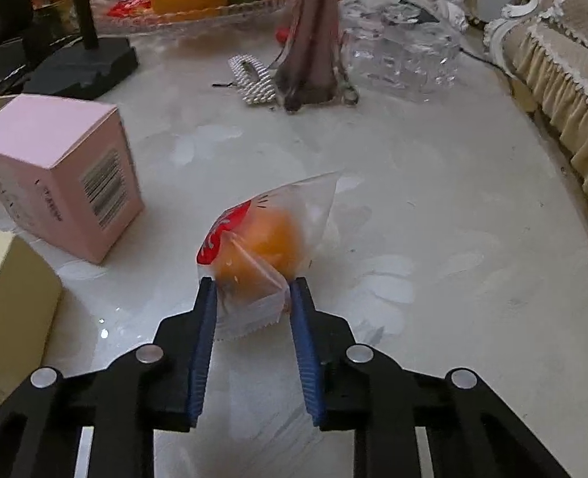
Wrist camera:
Prompt: How far away from the viewer does the spot at pixel (477, 72) sit (centimetres)?
Response: 32.1cm

Prompt: Compare the depth of the spot at pixel (234, 270) and the spot at pixel (416, 44); which is closer to the camera?
Response: the spot at pixel (234, 270)

Prompt: Find the depth of the spot at pixel (221, 3). Use centimetres.
Response: 26.5cm

Prompt: How far does the spot at pixel (226, 134) lie from the point of view of this shot (centimetres)?
Response: 21.7cm

